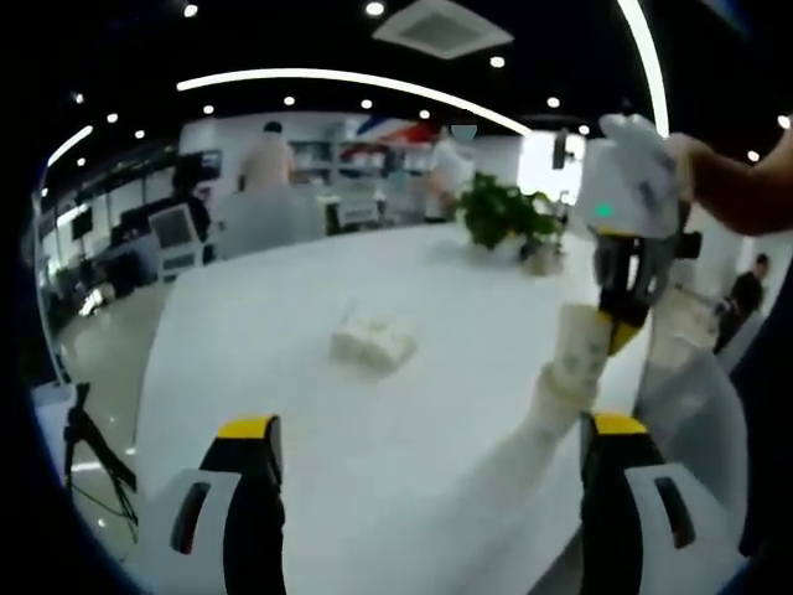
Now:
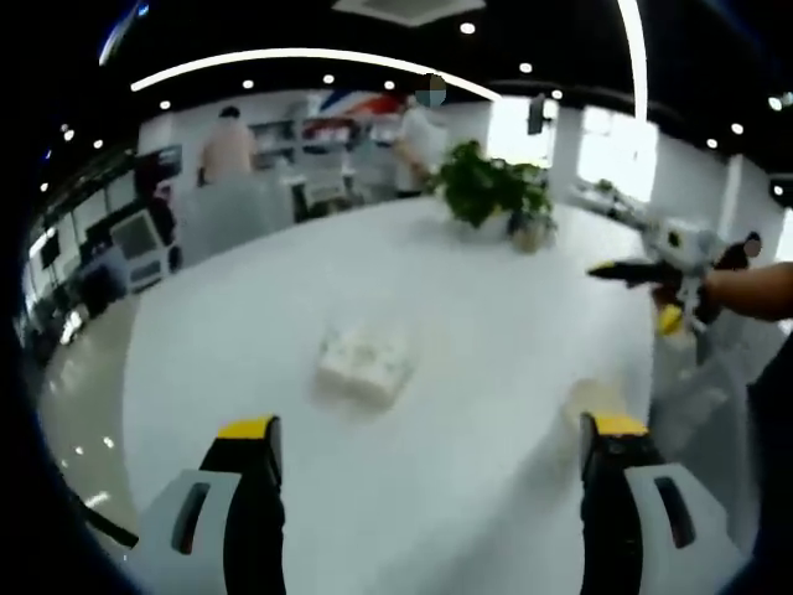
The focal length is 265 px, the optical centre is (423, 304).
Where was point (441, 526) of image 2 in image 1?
[418, 471]
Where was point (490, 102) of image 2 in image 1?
[520, 136]
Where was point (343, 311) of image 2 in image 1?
[364, 305]
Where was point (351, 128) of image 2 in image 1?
[386, 154]
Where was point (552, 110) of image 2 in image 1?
[575, 145]
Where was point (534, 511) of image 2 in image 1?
[507, 474]
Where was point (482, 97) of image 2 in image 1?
[513, 131]
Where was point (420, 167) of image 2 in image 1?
[447, 197]
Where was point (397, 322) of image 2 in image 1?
[408, 316]
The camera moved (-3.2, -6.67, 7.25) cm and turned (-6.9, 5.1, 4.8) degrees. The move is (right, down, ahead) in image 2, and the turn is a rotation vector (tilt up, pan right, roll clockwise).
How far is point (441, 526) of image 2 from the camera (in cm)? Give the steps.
In image 1: (418, 471)
Lens distortion: too large to triangulate
Estimated depth ≈ 19.1 cm
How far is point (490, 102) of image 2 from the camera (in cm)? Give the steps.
In image 1: (520, 136)
Lens distortion: too large to triangulate
Estimated depth ≈ 455.7 cm
